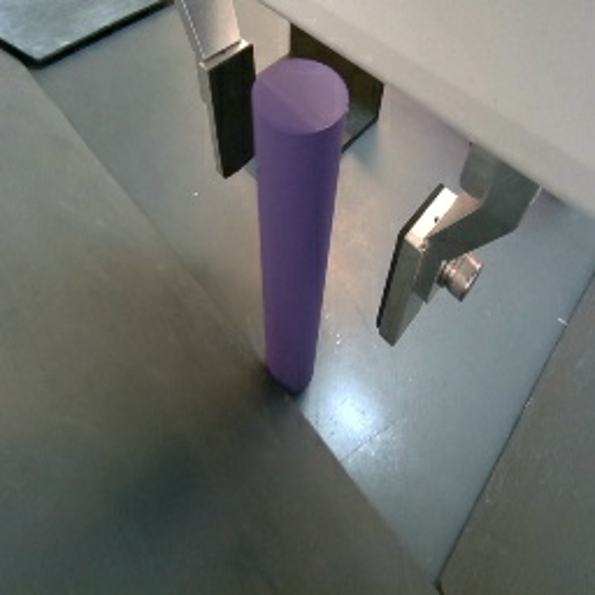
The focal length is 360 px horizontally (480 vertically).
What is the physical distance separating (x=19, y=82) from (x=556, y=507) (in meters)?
0.469

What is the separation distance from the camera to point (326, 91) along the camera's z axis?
0.395 feet

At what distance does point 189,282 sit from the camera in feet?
0.823

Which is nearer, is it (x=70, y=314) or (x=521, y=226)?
(x=70, y=314)

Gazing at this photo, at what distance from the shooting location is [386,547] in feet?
0.587

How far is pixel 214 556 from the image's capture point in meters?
0.123

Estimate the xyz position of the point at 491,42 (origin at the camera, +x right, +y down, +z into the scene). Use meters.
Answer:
(0.034, -0.032, 0.061)

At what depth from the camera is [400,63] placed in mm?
74

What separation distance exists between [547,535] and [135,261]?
0.247 meters

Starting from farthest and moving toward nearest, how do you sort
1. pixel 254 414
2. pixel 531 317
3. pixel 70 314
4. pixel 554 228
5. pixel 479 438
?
pixel 554 228, pixel 531 317, pixel 479 438, pixel 254 414, pixel 70 314

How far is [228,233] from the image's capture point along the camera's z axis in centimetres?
29.2

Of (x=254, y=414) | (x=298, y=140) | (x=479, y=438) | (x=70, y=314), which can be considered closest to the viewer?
(x=298, y=140)

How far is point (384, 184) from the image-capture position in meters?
0.320

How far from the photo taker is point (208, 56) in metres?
0.142

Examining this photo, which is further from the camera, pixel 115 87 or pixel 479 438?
pixel 115 87

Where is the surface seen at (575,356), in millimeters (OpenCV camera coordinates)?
(181, 28, 229)

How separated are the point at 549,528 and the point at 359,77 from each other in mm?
303

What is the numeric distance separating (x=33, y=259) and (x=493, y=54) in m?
0.197

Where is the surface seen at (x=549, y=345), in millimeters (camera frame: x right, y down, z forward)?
(183, 25, 254)

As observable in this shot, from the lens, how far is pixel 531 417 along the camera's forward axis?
0.217m

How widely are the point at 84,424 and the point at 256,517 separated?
7.0 centimetres

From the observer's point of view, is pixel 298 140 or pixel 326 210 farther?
pixel 326 210

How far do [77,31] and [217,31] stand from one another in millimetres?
362
